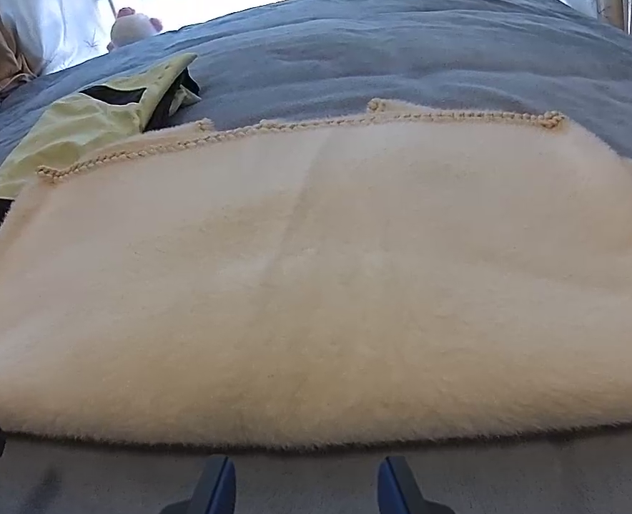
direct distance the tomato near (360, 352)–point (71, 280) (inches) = no tomato in view
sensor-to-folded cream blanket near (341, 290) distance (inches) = 8
